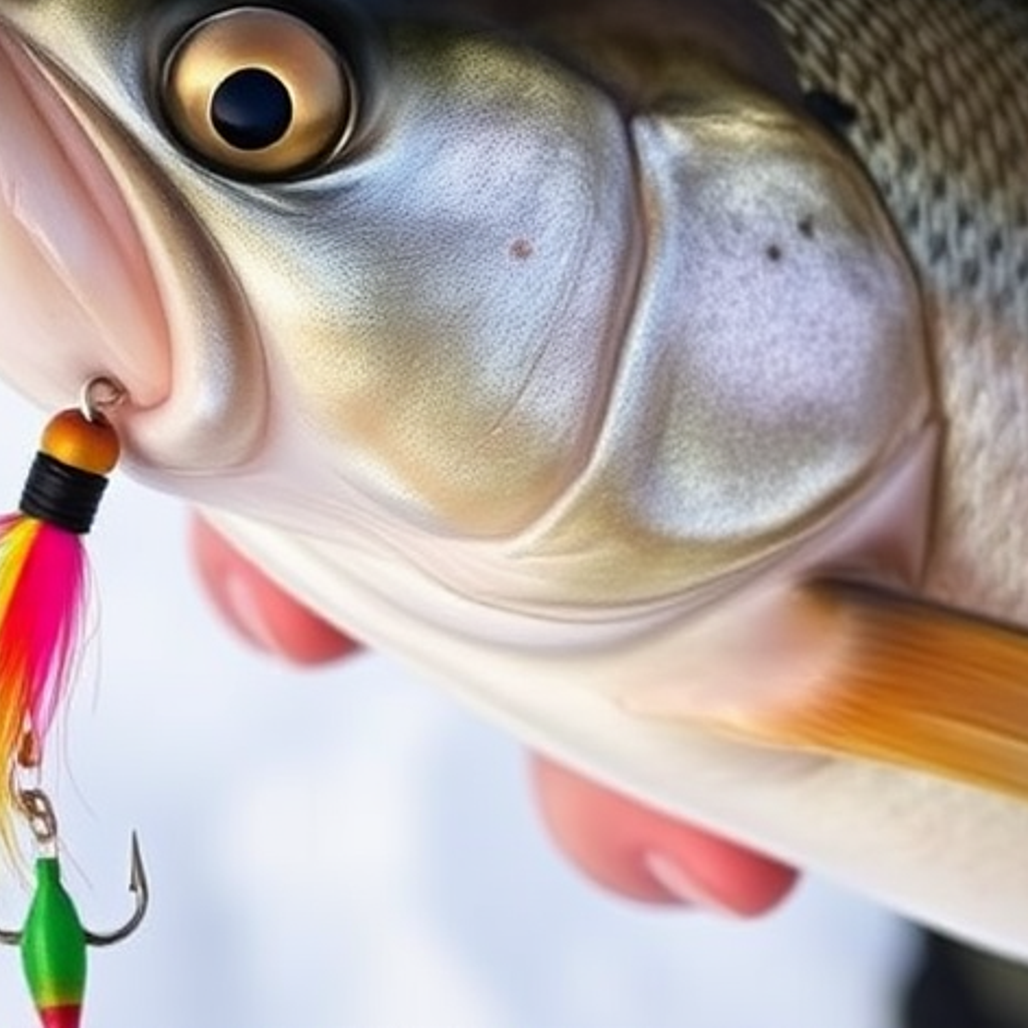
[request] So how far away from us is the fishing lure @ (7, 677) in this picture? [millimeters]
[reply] 320 mm
